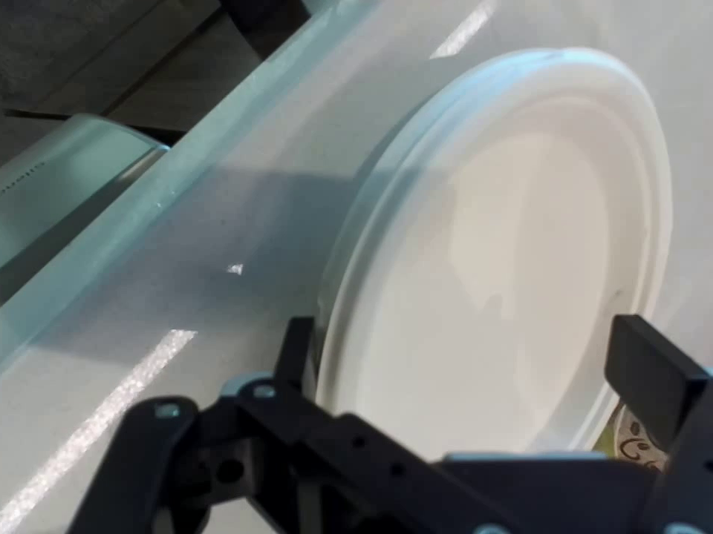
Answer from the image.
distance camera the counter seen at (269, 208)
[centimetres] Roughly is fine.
Depth: 16 cm.
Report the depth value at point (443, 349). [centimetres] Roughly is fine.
Roughly 22 cm from the viewpoint.
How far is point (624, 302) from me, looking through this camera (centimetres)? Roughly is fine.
It's about 28 cm away.
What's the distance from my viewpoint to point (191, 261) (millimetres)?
It's about 155 mm away.
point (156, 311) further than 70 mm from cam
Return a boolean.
True
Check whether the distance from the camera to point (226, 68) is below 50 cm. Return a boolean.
True
